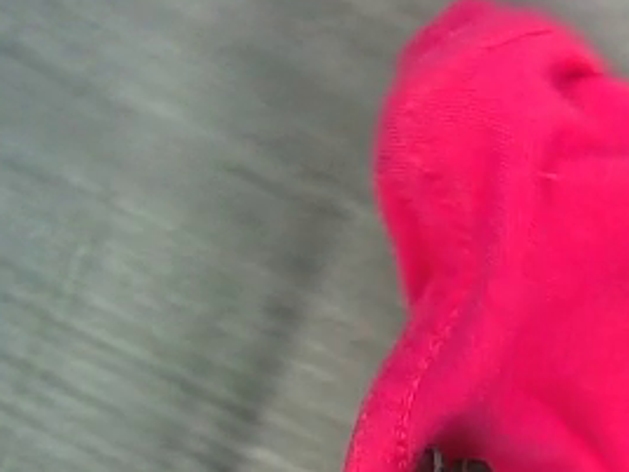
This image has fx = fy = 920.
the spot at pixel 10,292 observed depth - 174 mm
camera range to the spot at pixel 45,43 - 169 mm
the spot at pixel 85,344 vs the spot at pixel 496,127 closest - The spot at pixel 496,127
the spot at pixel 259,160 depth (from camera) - 166 mm
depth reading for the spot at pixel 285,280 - 167 mm
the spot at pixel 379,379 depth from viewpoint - 164 mm
